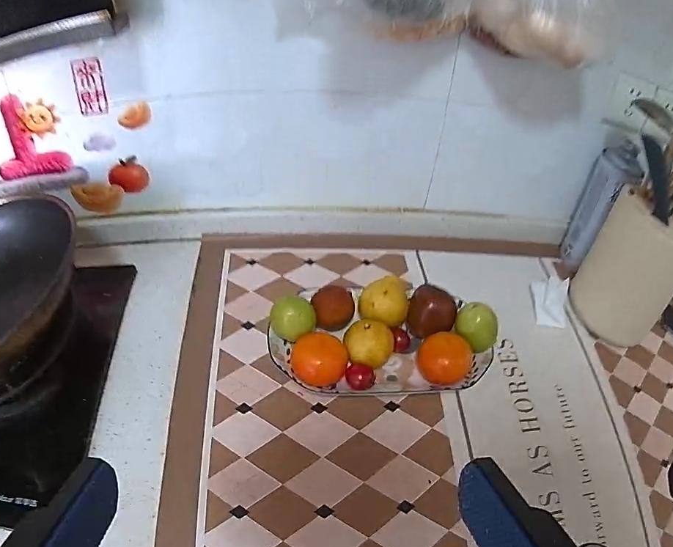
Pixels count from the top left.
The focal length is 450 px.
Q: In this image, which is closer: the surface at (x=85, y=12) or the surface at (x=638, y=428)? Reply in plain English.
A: Between the surface at (x=85, y=12) and the surface at (x=638, y=428), the one more in the foreground is the surface at (x=85, y=12).
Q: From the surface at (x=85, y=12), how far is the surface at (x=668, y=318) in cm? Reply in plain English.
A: The Euclidean distance from the surface at (x=85, y=12) to the surface at (x=668, y=318) measures 95.5 centimeters.
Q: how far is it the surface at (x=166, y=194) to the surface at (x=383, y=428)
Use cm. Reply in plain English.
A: The straight-line distance between the surface at (x=166, y=194) and the surface at (x=383, y=428) is 44.9 centimeters.
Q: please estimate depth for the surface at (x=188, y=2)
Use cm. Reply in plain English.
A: The surface at (x=188, y=2) sits 44.4 centimeters from the camera.
